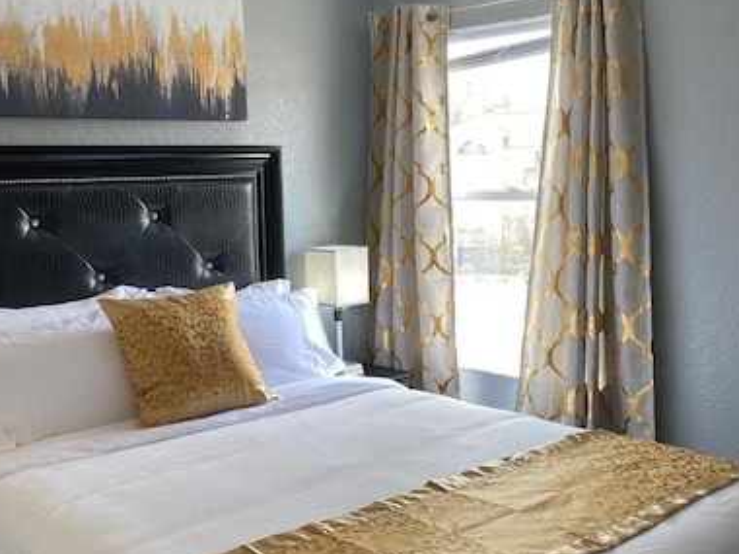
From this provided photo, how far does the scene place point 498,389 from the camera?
419cm

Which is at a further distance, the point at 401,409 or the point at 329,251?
the point at 329,251

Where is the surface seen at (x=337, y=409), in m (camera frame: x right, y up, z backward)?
(-0.10, -0.42, -3.12)

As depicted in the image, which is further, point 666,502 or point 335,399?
point 335,399

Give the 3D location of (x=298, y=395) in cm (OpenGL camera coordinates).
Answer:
(-24, -39, -324)

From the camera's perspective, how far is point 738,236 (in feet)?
10.9

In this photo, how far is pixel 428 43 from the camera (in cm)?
411

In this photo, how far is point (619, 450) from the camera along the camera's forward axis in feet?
8.89

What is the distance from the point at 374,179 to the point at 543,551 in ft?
8.55

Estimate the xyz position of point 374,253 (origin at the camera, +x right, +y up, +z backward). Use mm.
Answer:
(20, 105, -4413)

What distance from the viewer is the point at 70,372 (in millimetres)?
2892

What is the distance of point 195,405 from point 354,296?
1196mm

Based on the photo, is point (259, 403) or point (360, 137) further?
point (360, 137)

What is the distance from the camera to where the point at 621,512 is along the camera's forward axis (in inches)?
87.6

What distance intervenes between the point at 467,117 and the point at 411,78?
0.98ft

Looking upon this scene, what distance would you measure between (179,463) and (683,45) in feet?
7.19

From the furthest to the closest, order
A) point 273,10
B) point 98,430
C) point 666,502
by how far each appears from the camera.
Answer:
point 273,10
point 98,430
point 666,502

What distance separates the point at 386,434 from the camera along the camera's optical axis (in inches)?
112

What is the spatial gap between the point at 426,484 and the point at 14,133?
6.22 ft

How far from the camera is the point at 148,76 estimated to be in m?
3.59

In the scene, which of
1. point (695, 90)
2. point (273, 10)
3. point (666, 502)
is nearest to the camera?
point (666, 502)

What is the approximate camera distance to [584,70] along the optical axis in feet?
11.6

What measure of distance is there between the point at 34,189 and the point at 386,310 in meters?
1.70
